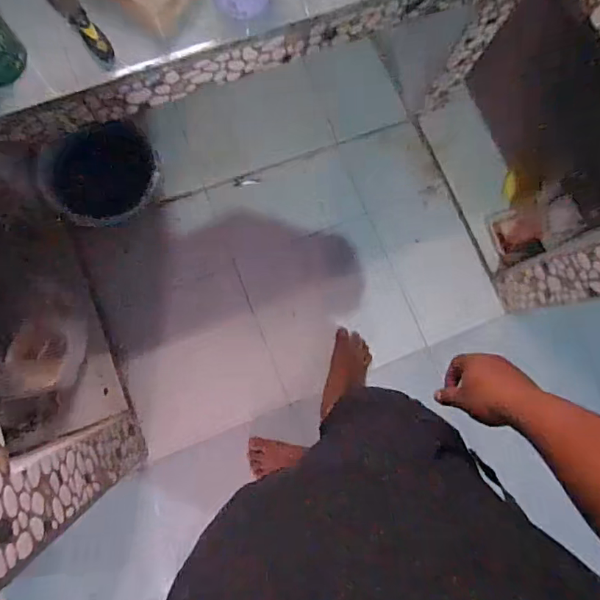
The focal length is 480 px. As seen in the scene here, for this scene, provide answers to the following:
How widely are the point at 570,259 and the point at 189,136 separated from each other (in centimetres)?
91.1

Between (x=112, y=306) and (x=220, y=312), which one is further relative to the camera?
(x=220, y=312)

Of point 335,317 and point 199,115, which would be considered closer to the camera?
point 199,115

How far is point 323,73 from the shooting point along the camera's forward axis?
1.27 meters

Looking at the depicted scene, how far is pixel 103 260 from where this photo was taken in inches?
44.47

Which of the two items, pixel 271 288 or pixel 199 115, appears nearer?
pixel 199 115

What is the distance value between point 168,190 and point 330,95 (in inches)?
20.61

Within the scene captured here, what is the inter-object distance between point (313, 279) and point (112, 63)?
0.75 m

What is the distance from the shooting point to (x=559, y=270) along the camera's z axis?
1062 mm

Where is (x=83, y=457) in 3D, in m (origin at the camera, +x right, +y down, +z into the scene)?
(-0.377, 0.272, 0.836)

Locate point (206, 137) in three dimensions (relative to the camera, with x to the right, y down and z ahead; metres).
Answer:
(-0.243, -0.423, 1.209)

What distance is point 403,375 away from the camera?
1.31 m

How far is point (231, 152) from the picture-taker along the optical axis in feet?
4.13

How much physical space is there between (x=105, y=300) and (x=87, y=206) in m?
0.24

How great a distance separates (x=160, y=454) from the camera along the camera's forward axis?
50.37 inches

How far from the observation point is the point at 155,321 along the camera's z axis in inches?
49.14

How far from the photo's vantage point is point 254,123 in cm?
125.6

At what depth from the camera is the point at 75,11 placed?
2.294 feet

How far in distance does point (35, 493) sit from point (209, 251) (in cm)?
75.2

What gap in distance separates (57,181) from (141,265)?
0.31m

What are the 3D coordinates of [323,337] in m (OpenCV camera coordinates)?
(0.060, 0.098, 1.329)

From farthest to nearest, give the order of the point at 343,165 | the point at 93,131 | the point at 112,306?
the point at 343,165 > the point at 112,306 > the point at 93,131

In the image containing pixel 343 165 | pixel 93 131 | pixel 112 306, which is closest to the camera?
pixel 93 131
